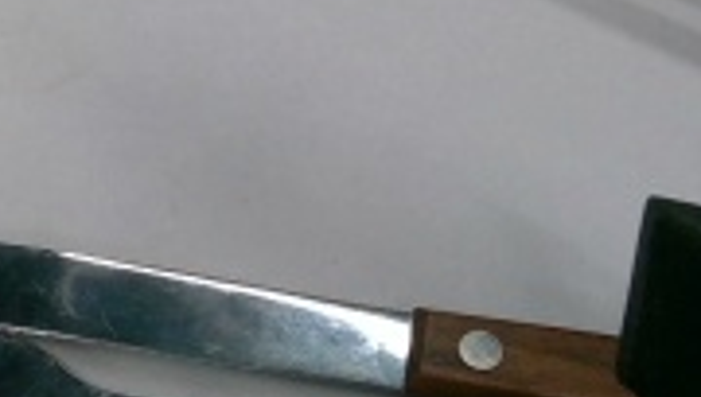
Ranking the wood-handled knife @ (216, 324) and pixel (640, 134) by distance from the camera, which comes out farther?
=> pixel (640, 134)
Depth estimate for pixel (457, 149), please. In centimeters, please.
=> 15.5
